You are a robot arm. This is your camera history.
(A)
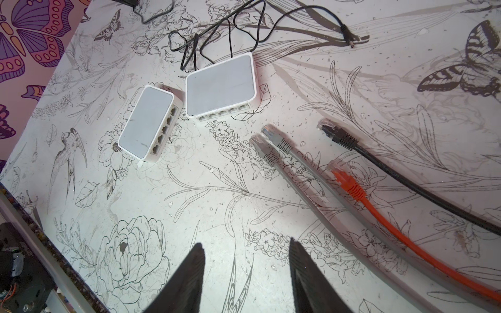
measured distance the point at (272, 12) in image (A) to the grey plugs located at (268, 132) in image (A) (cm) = 18.4
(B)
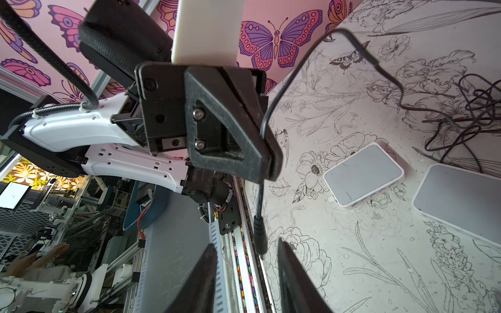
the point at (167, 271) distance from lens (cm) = 54.8
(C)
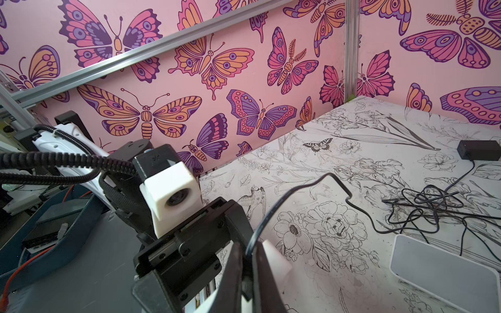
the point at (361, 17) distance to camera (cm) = 61.0
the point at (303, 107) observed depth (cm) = 73.3
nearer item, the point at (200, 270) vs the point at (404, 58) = point at (200, 270)
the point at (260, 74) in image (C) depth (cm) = 61.9
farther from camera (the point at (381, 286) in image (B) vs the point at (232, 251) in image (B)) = point at (232, 251) in image (B)
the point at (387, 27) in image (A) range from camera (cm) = 20.8
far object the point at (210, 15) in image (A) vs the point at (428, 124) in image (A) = point at (210, 15) in image (A)
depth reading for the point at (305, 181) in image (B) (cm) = 38.0
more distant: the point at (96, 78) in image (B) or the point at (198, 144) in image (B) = point at (96, 78) in image (B)
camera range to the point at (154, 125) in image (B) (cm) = 12.6
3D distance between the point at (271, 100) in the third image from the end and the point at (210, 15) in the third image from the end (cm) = 19.9
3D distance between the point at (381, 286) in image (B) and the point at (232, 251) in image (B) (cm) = 28.8
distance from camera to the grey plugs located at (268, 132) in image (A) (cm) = 21.7
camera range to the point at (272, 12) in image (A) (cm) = 26.7
